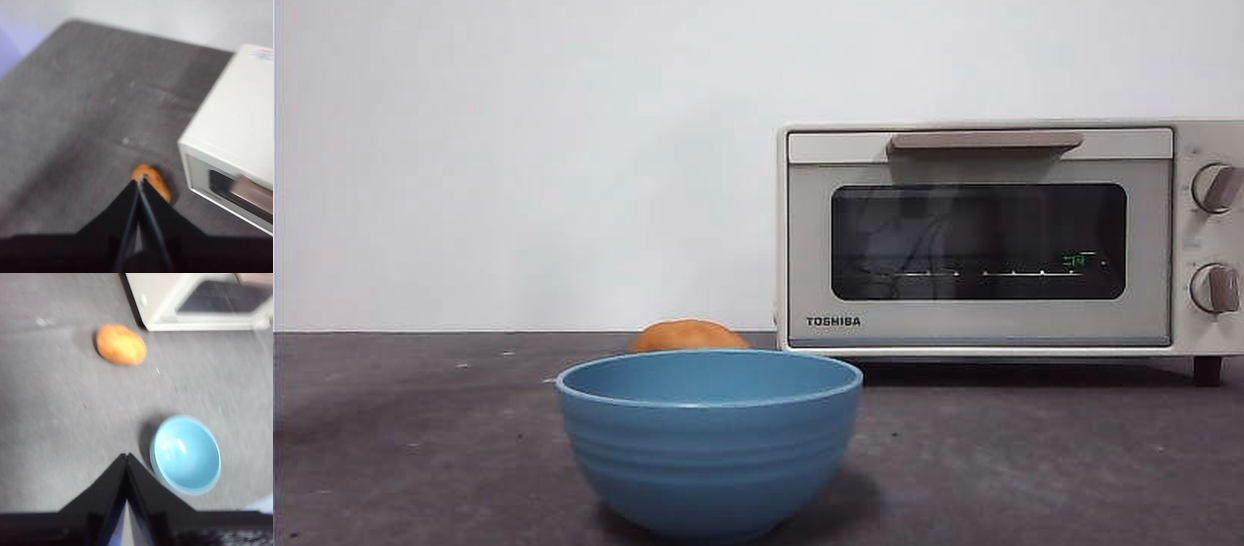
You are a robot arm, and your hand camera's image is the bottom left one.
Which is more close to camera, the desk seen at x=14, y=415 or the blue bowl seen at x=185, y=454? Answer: It looks like the desk is nearer.
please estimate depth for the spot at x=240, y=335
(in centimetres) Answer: Its depth is about 66.4 cm.
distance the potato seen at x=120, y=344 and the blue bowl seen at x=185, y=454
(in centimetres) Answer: Around 22.1 cm, point to point.
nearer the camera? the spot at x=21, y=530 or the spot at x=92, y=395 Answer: The spot at x=21, y=530 sits closer.
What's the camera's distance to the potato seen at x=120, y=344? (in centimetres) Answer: The camera is 44.1 cm from the potato seen at x=120, y=344.
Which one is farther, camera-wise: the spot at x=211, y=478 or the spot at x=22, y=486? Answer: Probably the spot at x=211, y=478.
